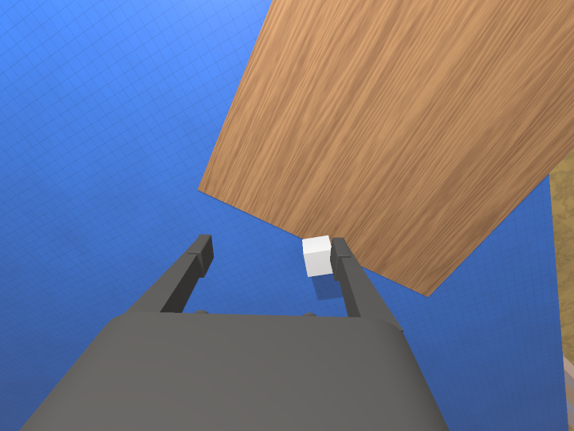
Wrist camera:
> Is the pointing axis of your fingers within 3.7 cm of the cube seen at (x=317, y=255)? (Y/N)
N
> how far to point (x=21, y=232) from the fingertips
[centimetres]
32.3 cm
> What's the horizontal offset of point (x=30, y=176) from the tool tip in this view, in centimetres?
left: 25.5 cm
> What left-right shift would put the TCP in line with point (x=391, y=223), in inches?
right: 4.7 in
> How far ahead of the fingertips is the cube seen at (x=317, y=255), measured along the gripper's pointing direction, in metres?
0.094 m
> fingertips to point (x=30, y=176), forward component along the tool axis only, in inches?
4.8 in
